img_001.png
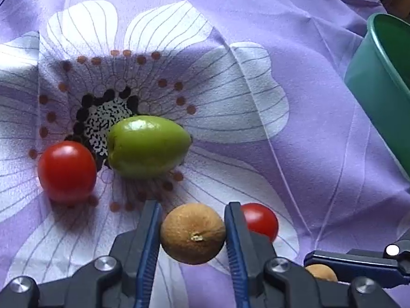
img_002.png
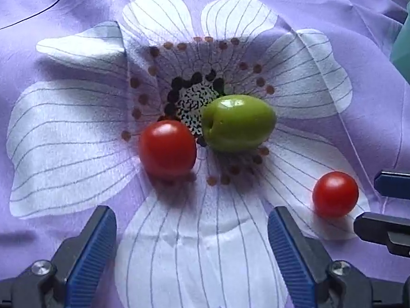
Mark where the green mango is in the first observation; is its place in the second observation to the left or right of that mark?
right
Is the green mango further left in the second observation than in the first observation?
no
